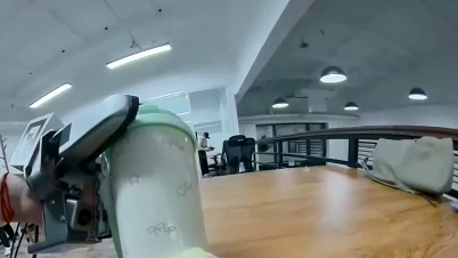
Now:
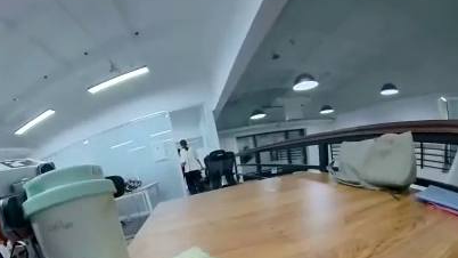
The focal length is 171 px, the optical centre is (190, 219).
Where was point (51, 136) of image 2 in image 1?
[66, 111]
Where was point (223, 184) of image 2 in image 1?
[241, 171]
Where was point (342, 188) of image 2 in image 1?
[375, 187]
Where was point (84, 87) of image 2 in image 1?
[103, 62]
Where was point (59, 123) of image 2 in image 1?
[75, 98]
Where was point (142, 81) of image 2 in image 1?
[164, 59]
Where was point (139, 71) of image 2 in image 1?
[161, 48]
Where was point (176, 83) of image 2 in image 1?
[198, 64]
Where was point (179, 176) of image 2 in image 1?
[194, 160]
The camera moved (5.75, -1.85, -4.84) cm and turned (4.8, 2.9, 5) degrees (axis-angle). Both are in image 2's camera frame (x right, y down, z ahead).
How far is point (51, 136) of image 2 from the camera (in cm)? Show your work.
Match in image 1: (66, 111)
Lens distortion: too large to triangulate
Depth by eye ≈ 362.1 cm
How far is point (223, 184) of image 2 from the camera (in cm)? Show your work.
Match in image 1: (241, 171)
Lens distortion: small
Corrected for the turn = (241, 171) rotated by (-4.8, -2.9, -5) degrees = (227, 183)
Parallax in x = 227 − 223 = 4 px, too small to triangulate
Depth by eye ≈ 283.4 cm
